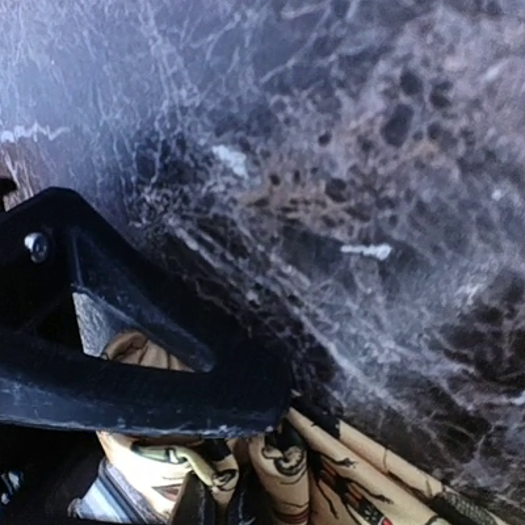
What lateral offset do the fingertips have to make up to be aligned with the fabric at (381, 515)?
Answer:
Right: 3.0 cm.
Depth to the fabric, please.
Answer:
7.1 cm.
